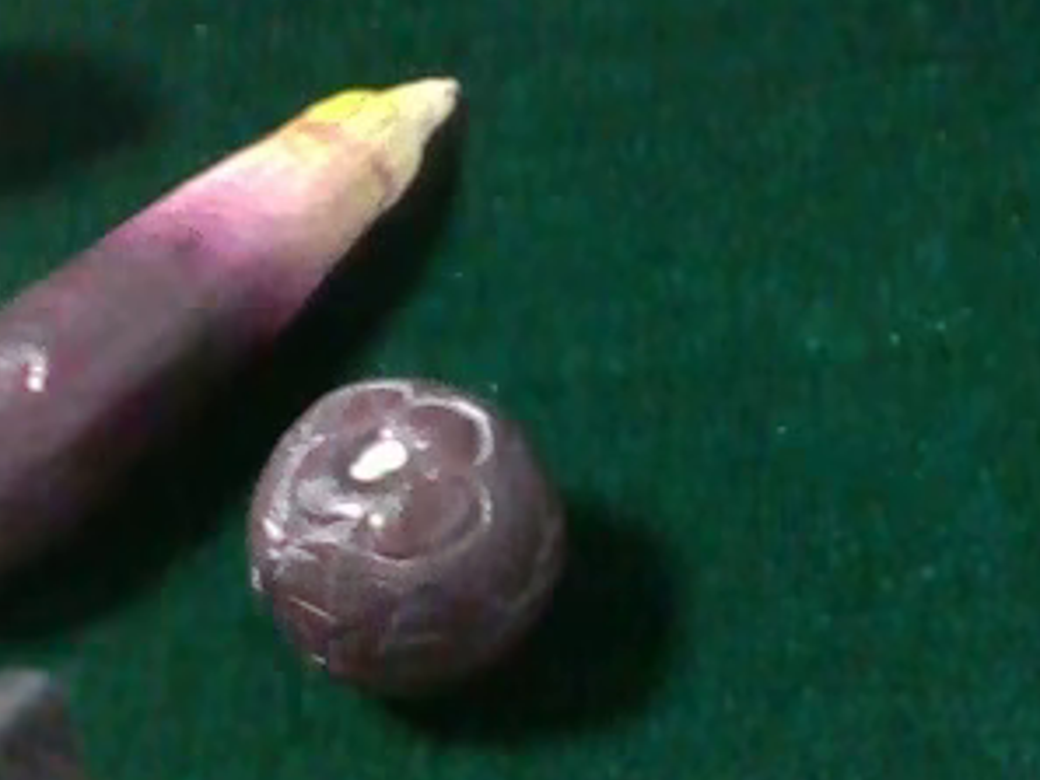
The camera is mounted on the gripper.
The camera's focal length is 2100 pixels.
For the purple round vegetable at (407, 540), the width is 5.8 centimeters.
The depth of the purple round vegetable at (407, 540) is 38.4 centimeters.
